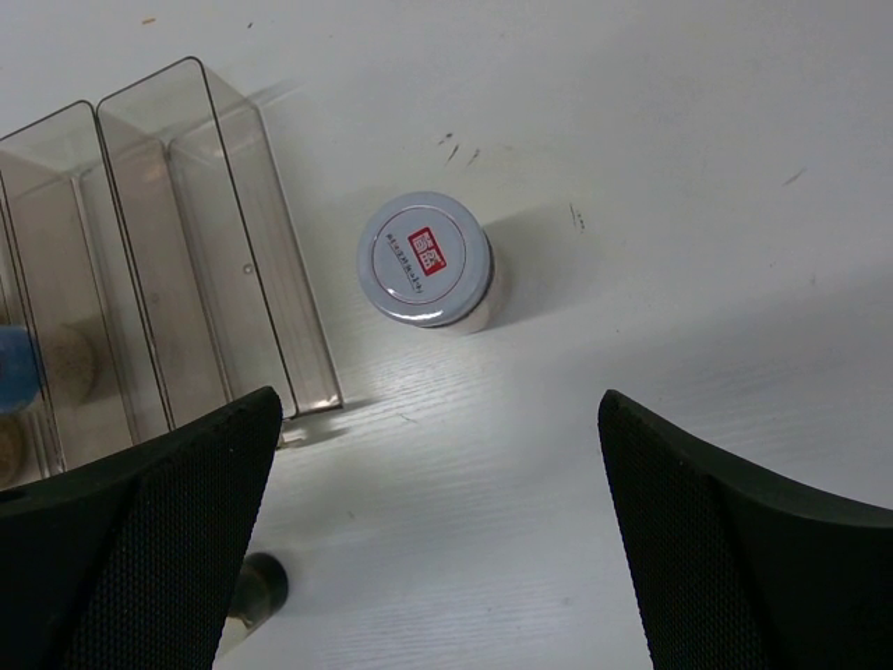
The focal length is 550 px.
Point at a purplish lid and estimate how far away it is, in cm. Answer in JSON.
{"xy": [422, 260], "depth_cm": 24.8}
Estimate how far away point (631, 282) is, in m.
0.319
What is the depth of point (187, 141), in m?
0.388
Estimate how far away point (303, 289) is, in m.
0.363
